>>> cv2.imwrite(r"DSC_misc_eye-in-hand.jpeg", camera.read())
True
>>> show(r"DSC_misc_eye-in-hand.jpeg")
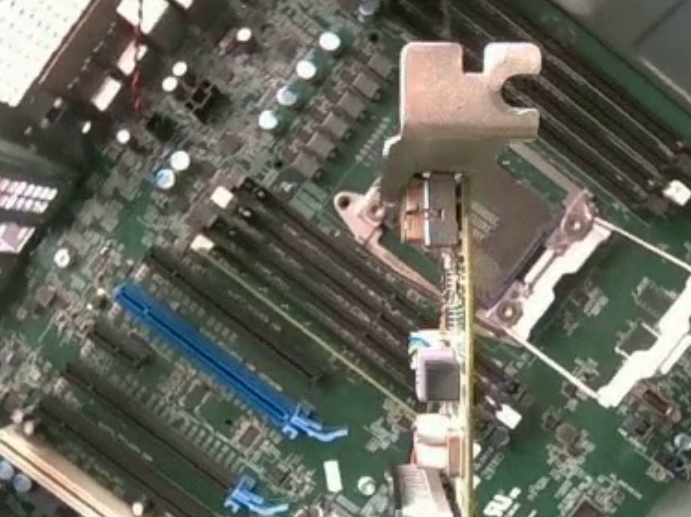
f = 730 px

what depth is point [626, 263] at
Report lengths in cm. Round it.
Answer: 31 centimeters.
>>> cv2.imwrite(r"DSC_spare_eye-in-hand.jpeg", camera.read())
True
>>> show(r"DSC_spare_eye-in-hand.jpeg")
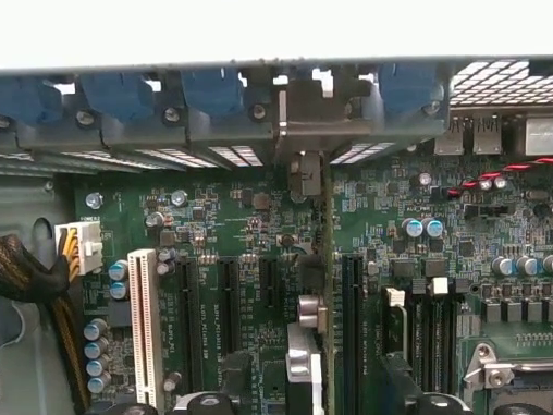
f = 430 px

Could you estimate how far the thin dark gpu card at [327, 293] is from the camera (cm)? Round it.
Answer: 15 centimeters.
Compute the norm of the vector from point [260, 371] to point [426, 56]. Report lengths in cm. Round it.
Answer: 19 centimeters.
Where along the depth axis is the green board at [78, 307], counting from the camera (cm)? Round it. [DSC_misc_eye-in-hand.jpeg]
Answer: 32 centimeters.
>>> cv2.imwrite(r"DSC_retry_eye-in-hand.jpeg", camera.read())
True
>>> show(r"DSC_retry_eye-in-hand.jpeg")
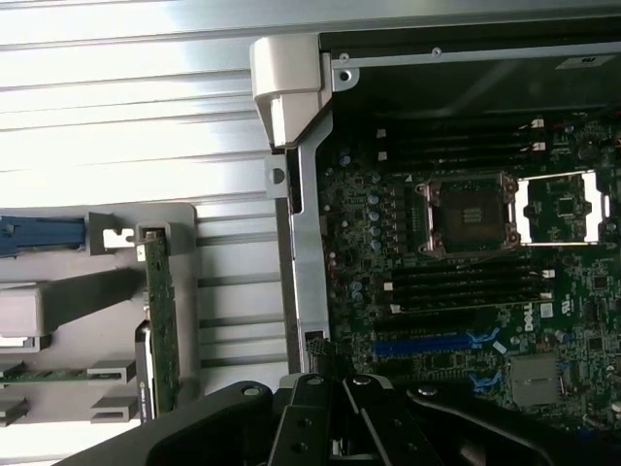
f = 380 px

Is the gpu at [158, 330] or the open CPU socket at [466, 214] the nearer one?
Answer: The gpu.
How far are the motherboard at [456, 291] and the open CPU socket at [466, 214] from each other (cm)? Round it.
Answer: 7 centimeters.
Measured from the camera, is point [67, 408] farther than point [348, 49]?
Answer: Yes.
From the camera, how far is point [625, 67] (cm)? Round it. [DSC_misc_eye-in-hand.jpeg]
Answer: 31 centimeters.
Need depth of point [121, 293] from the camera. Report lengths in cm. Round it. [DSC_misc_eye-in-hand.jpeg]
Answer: 31 centimeters.
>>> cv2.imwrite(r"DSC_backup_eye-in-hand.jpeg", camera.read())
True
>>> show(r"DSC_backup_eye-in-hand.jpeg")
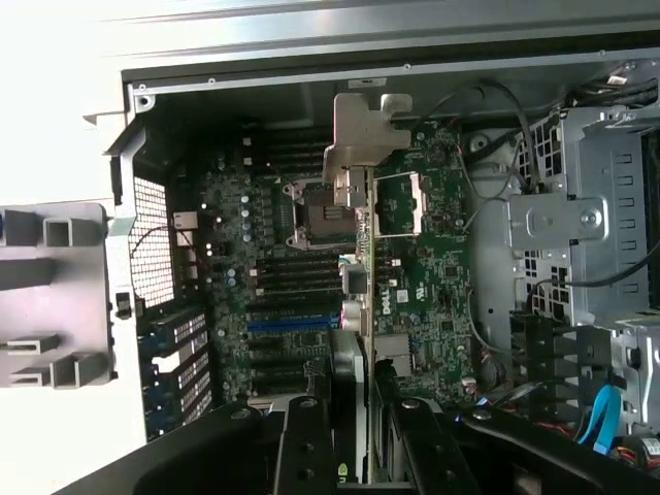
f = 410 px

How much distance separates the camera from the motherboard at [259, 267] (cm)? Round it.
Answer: 42 centimeters.
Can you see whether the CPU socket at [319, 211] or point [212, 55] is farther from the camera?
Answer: The CPU socket at [319, 211].
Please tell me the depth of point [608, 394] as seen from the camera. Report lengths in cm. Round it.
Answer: 33 centimeters.
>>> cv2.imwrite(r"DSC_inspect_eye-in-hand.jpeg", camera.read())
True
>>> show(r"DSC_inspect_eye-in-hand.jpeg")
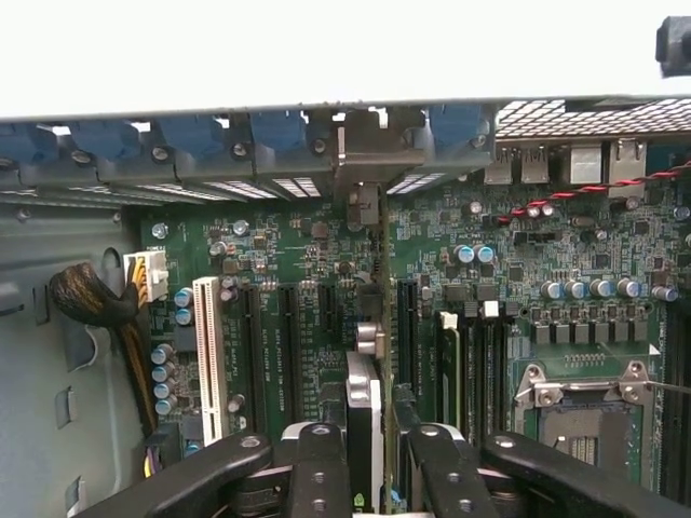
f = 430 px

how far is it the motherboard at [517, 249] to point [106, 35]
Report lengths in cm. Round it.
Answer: 20 centimeters.
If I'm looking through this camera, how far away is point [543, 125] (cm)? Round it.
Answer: 16 centimeters.
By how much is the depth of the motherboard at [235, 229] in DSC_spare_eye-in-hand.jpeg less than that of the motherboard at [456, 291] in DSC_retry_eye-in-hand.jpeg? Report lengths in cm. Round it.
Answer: 14 centimeters.
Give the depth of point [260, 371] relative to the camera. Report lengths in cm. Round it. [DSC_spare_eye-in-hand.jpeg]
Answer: 21 centimeters.
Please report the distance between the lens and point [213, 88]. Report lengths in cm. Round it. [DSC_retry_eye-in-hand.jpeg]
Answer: 36 centimeters.
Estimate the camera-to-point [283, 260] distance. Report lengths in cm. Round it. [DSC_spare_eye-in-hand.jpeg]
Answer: 21 centimeters.
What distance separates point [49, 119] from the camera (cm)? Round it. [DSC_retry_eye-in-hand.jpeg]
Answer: 36 centimeters.
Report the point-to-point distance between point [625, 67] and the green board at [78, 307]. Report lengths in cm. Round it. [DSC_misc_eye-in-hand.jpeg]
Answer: 26 centimeters.
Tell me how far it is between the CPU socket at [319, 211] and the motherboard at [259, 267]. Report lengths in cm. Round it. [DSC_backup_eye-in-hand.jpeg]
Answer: 9 centimeters.
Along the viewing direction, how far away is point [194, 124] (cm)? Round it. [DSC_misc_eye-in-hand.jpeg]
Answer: 32 centimeters.
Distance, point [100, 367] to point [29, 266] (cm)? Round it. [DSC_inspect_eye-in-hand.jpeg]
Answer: 6 centimeters.
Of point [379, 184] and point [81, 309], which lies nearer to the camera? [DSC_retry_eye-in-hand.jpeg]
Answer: Point [81, 309].
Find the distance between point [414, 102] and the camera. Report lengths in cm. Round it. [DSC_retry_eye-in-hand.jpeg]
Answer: 31 centimeters.
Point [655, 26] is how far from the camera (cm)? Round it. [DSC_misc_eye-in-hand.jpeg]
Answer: 27 centimeters.
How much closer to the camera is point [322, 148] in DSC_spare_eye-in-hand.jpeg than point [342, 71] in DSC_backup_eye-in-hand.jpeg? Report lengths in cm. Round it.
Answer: 15 centimeters.
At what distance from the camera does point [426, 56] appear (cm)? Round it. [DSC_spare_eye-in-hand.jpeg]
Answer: 6 centimeters.
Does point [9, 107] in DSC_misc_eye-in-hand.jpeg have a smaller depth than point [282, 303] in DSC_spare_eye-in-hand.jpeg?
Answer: No.
